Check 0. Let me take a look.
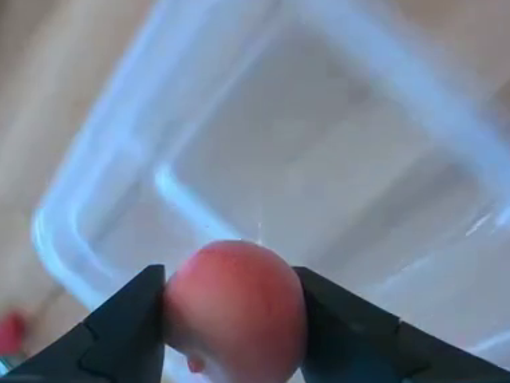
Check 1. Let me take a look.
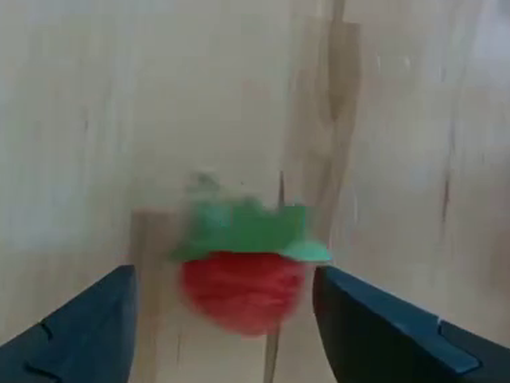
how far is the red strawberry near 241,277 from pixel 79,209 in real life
5.0 cm.

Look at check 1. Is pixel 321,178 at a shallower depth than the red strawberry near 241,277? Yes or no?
No.

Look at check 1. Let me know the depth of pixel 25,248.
11.5 cm.

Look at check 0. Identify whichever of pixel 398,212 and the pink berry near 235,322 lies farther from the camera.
Pixel 398,212.

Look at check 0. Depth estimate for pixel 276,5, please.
18.7 cm.

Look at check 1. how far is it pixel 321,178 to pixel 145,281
6.3 cm.

